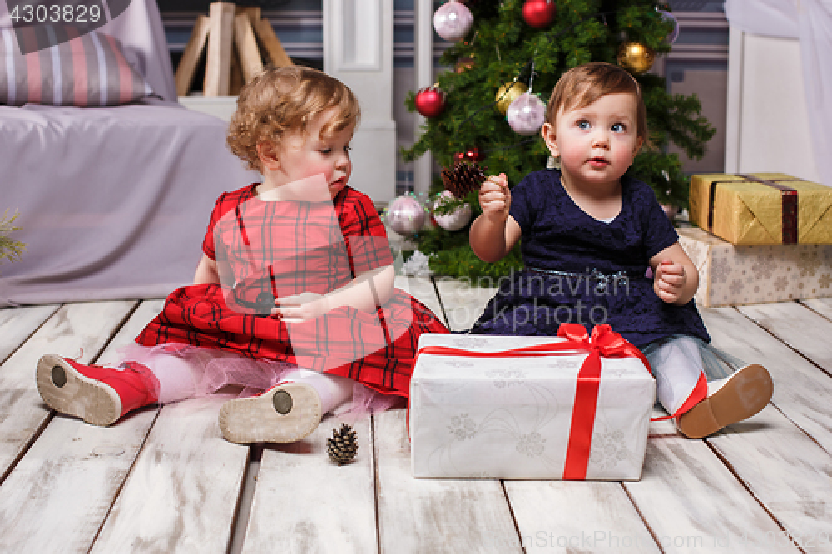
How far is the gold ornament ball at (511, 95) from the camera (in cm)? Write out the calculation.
Endpoints: (523, 83), (499, 111)
Real size ≈ 9.8 cm
Size in pixels = √((523 - 499)² + (111 - 83)²) = 37 px
Focal length ≈ 760 px
Depth = focal length · real size / size in pixels = 760 · 9.8 / 37 = 201.3 cm
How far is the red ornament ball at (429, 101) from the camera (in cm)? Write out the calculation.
Endpoints: (430, 86), (430, 118)
Real size ≈ 9.0 cm
Size in pixels = 118 - 86 = 32 px
Depth = focal length · real size / size in pixels = 760 · 9.0 / 32 = 213.8 cm
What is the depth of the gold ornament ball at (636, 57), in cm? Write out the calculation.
Endpoints: (617, 57), (654, 57)
Real size ≈ 9.3 cm
Size in pixels = 654 - 617 = 37 px
Depth = focal length · real size / size in pixels = 760 · 9.3 / 37 = 191.0 cm
